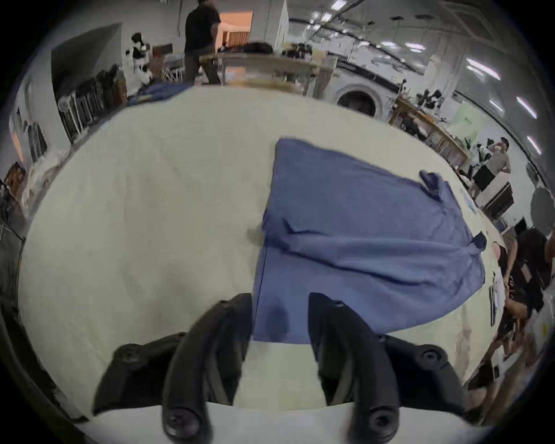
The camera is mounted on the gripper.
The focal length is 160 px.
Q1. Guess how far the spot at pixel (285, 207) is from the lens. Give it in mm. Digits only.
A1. 212

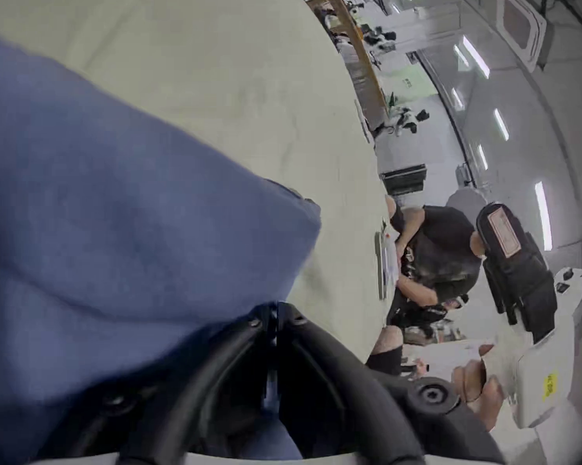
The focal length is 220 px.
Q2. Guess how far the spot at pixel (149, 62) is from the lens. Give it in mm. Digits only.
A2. 69

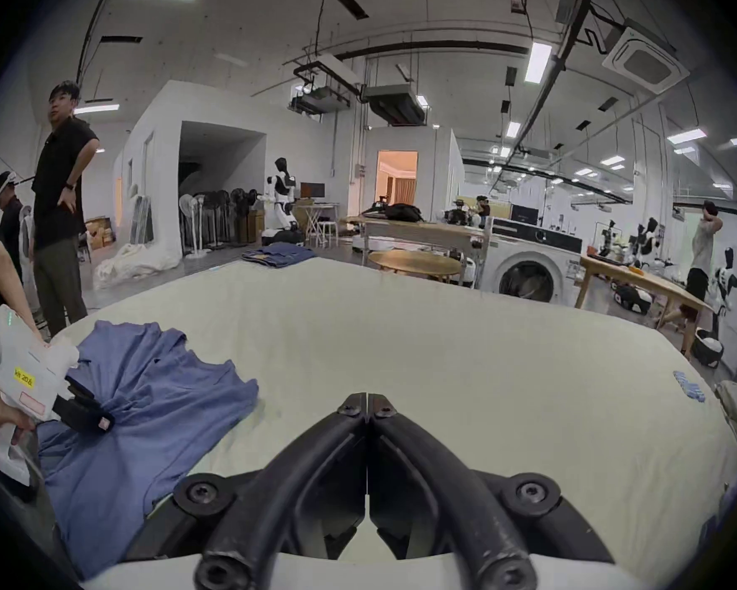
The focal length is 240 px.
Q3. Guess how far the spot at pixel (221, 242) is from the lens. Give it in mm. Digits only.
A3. 4175

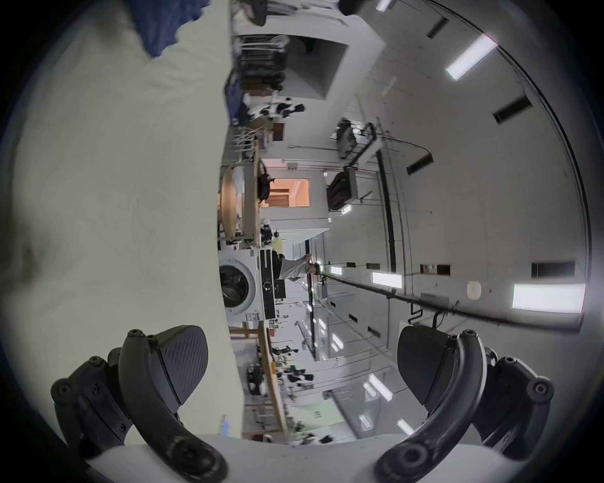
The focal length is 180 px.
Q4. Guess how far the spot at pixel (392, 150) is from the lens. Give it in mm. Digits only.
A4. 5443

